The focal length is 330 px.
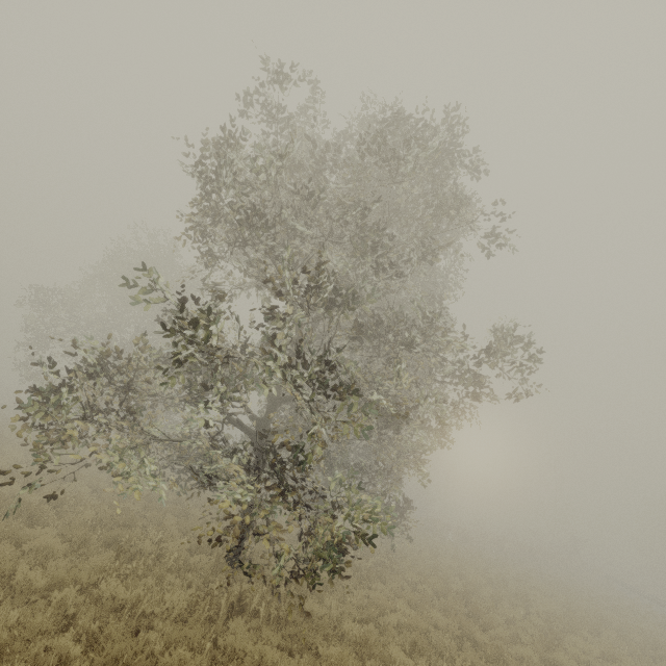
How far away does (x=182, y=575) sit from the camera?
8430 mm

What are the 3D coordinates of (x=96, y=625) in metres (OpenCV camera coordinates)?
(-3.86, 4.78, 5.43)

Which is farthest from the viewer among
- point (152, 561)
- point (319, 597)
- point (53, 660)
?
point (319, 597)

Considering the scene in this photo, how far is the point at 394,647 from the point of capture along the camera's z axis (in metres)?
7.38

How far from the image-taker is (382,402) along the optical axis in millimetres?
7152

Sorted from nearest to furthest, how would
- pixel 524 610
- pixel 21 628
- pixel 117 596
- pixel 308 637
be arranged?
pixel 21 628, pixel 117 596, pixel 308 637, pixel 524 610

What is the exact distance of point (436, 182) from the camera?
379 inches

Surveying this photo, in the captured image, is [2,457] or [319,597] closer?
[319,597]

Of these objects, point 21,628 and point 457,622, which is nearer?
point 21,628

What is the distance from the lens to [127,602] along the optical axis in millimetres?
6105

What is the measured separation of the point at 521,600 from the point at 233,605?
1509 cm

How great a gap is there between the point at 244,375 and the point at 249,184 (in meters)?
4.45

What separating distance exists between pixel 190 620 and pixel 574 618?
1619cm

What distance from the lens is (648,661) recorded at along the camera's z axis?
11.6 m

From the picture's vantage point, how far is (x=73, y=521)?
8859mm

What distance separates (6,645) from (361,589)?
876cm

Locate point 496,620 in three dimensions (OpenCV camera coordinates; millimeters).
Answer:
(5652, 9923, 11484)

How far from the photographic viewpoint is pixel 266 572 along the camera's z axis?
9938mm

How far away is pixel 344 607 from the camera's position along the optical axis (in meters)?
8.71

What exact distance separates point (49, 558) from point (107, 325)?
23.7 meters

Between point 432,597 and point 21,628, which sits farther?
point 432,597
